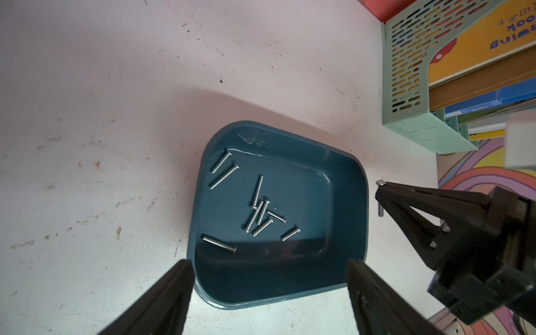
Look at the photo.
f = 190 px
Question: Distance between end-effector fingertips and the box at (348,203) in millimetres? Digits only.
Answer: 242

